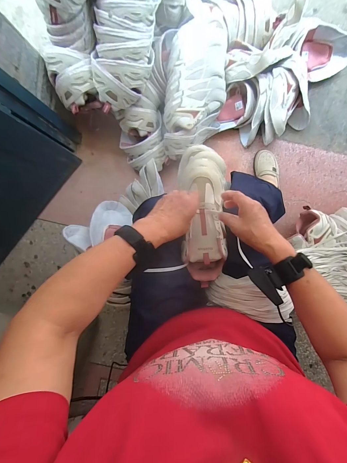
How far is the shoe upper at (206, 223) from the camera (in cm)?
50.7
